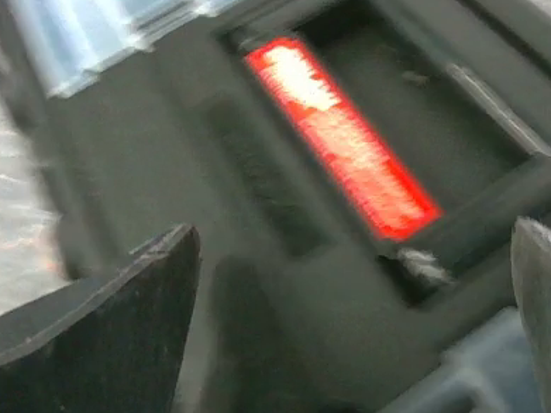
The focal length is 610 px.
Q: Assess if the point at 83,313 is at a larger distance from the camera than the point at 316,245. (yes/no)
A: no
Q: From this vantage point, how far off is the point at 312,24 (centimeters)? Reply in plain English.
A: The point at 312,24 sits about 19.7 cm away.
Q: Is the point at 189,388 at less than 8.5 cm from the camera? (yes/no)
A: no
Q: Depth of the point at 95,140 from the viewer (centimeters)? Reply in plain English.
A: Around 20.1 cm.
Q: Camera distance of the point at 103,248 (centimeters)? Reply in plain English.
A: I'd say 18.0 cm.
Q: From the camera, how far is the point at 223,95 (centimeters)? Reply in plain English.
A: It's roughly 19.4 cm from the lens.
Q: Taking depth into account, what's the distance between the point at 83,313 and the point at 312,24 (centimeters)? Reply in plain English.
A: About 13.3 cm apart.
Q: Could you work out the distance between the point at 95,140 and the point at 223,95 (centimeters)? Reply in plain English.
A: Estimated: 4.3 cm.
